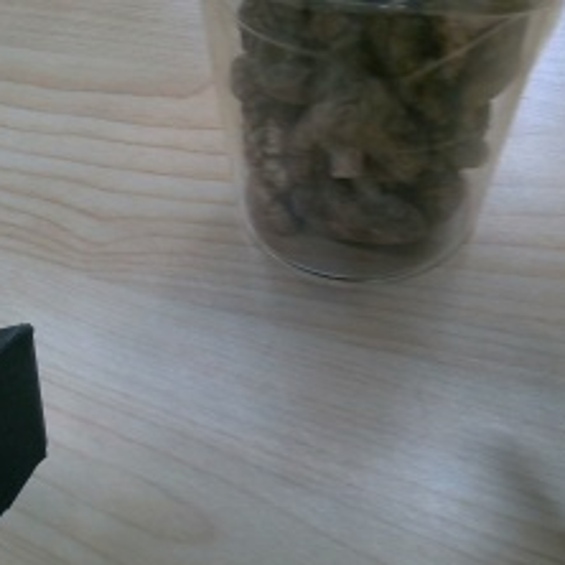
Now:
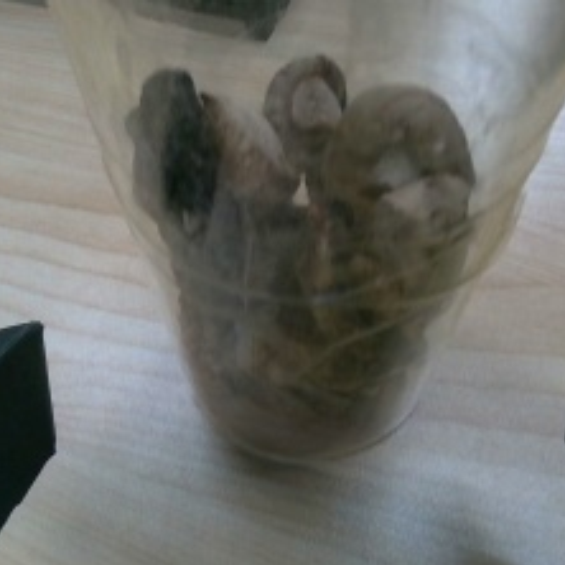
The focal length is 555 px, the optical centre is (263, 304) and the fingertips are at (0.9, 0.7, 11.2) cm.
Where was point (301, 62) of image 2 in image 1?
out of view
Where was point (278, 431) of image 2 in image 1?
[338, 259]
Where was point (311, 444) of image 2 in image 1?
[372, 270]
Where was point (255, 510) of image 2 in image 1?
[321, 327]
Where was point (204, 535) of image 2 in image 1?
[270, 350]
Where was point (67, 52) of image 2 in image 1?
out of view
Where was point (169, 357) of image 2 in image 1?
[226, 208]
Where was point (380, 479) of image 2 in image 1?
[443, 296]
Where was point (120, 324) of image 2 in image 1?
[176, 184]
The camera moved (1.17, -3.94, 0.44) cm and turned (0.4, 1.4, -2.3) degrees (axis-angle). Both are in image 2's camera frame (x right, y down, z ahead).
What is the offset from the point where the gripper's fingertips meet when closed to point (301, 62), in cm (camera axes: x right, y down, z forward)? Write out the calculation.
In image 1: out of view, so can't triangulate
Depth: about 9.1 cm
Right of the camera = (x - centre x) * depth / focal length = (301 - 263) * 9.1 / 555 = 0.6 cm
Down from the camera = (y - centre y) * depth / focal length = (62 - 304) * 9.1 / 555 = -4.0 cm
From the fingertips = (right, down, depth) - fingertips = (0.6, -4.0, 9.1) - (0.9, 0.7, 11.2) = (-0.3, -4.7, -2.1) cm
Between the fingers? no
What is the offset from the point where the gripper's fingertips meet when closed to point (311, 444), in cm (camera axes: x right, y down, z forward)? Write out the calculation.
In image 1: (372, 270)
Lens distortion: small
Corrected for the turn = (372, 270) rotated by (-0.4, -1.4, 2.3) degrees = (359, 278)
Disparity in y = 278 - 444 = -166 px
Pixels from centre = 278 - 304 = -26 px
Depth = (focal length * move down - pixels from centre * move ahead) / disparity = (555 * (-3.94) - (-26) * 0.44) / (-166) = (-2186.7 - (-11.44)) / (-166) = -2175.26 / (-166) = 13.1 cm
Right of the camera = (x - centre x) * depth / focal length = (311 - 263) * 13.1 / 555 = 1.1 cm
Down from the camera = (y - centre y) * depth / focal length = (444 - 304) * 13.1 / 555 = 3.3 cm
From the fingertips = (right, down, depth) - fingertips = (1.1, 3.3, 13.1) - (0.9, 0.7, 11.2) = (0.2, 2.6, 1.9) cm
Between the fingers? no
